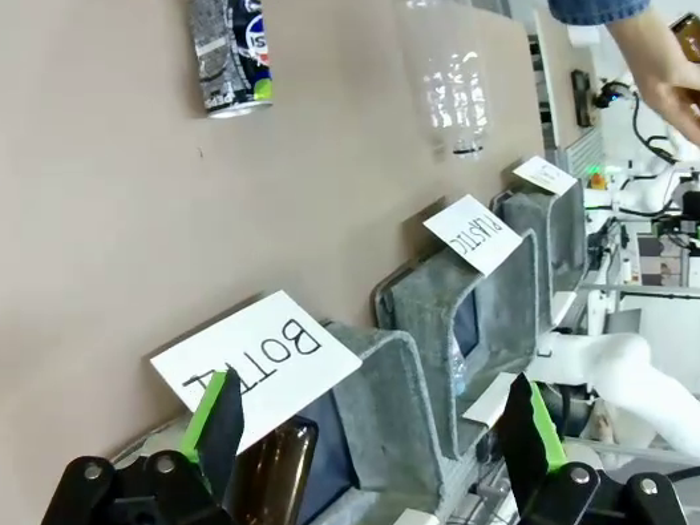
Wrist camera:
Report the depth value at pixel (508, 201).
Around 30.7 in.
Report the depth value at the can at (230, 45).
Around 12.7 in.
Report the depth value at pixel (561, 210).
Around 37.9 in.
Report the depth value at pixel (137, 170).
Around 12.5 in.
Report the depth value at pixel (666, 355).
Around 126.2 in.
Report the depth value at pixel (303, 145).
Around 17.6 in.
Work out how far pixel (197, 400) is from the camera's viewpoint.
Around 11.9 in.
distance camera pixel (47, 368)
Around 10.6 in.
